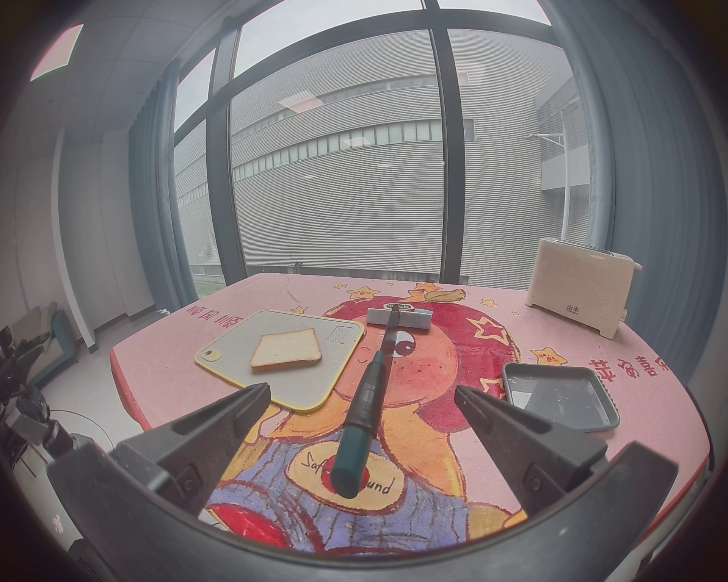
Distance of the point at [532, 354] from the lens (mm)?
about 239mm
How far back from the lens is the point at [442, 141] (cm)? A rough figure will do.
about 69cm
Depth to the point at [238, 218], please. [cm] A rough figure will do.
about 125cm
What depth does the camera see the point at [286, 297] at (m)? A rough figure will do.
about 0.50m
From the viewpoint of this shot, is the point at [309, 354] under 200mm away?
nope
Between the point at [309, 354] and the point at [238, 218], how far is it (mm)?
about 1424mm
